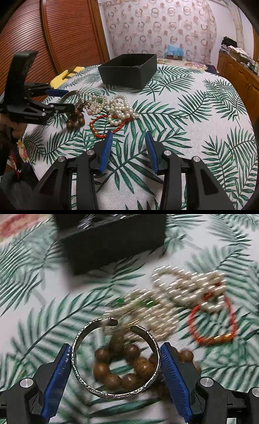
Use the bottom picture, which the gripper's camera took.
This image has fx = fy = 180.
<question>Depth reading at the black square open box located at <108, 231> in centimetres? Return JSON.</question>
<answer>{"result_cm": 17.1}</answer>
<question>The spot at pixel <31, 253> and the spot at pixel <191, 317>: which is further from the camera? Return JSON.</question>
<answer>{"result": "spot at pixel <31, 253>"}</answer>
<question>Is it the spot at pixel <94, 350> or the spot at pixel <89, 301> that's farther from the camera? Return JSON.</question>
<answer>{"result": "spot at pixel <89, 301>"}</answer>
<question>If you measured from the camera, would the spot at pixel <110, 372> or the spot at pixel <154, 249> be closer? Return JSON.</question>
<answer>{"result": "spot at pixel <110, 372>"}</answer>
<question>Estimate depth: the spot at pixel <4, 393>. (in centimetres) Return JSON.</question>
<answer>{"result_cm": 6.9}</answer>
<question>How far is the spot at pixel <94, 350> away from the spot at pixel <110, 372> in centimetres? Return JSON.</question>
<answer>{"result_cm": 2.7}</answer>
